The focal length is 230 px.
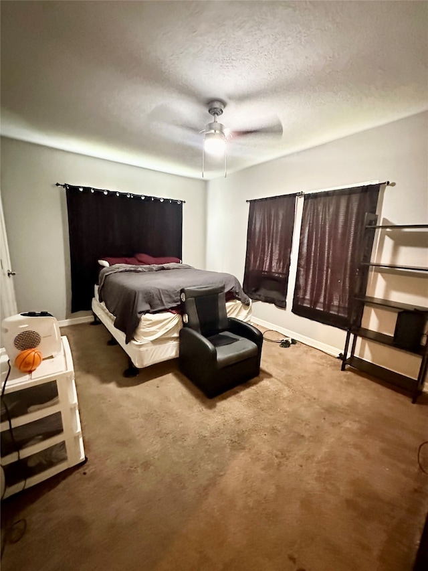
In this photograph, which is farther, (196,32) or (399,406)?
(399,406)

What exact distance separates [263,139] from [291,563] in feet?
11.1

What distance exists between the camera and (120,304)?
2387mm

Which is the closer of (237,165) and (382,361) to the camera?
(382,361)

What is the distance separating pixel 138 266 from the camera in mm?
3350

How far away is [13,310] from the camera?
2678 mm

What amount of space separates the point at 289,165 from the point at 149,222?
2.35 meters

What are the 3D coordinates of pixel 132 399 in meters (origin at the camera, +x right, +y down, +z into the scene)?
(-0.70, 0.99, 2.00)

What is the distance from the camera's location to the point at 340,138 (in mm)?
2619

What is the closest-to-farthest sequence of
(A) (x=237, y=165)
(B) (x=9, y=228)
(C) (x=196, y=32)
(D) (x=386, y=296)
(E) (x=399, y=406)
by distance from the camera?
(C) (x=196, y=32) < (E) (x=399, y=406) < (D) (x=386, y=296) < (B) (x=9, y=228) < (A) (x=237, y=165)

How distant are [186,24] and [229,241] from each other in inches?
122

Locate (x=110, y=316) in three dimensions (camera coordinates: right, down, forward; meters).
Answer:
(-1.24, 0.37, 2.76)

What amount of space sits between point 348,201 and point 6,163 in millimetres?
4104

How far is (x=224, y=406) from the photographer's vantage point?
76.8 inches

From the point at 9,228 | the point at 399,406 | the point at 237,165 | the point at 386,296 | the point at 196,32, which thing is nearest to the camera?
the point at 196,32

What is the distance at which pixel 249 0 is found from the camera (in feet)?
3.63

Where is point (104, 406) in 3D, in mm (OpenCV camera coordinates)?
(-904, 1001, 1911)

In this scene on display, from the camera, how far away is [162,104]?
2.00 metres

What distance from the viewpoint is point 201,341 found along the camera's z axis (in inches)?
80.0

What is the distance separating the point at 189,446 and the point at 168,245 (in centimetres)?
329

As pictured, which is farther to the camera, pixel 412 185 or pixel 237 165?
pixel 237 165

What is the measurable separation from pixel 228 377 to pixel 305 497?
95cm

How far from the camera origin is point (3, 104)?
206cm
